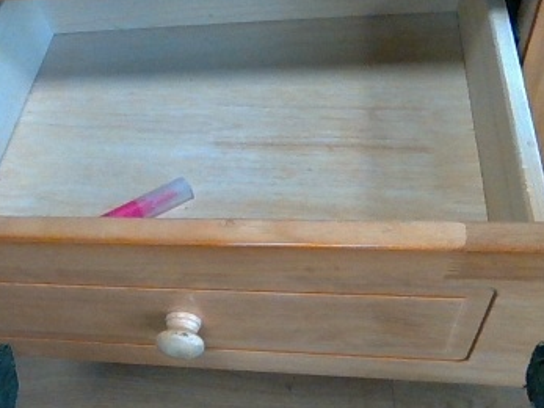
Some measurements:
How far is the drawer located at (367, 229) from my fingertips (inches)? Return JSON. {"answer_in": 6.4}
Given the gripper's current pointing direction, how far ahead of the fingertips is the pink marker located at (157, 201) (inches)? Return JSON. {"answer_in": 11.1}
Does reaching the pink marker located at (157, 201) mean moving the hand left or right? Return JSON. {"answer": "left"}
